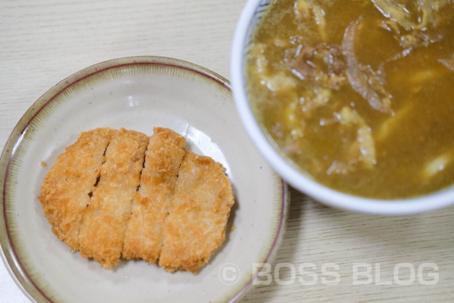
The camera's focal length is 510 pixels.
The physical length of the breaded cutlet slice at column 113, row 199 comes to roughly 9.0 cm.
Side to side, the width of the breaded cutlet slice at column 113, row 199 is about 2.6 cm.
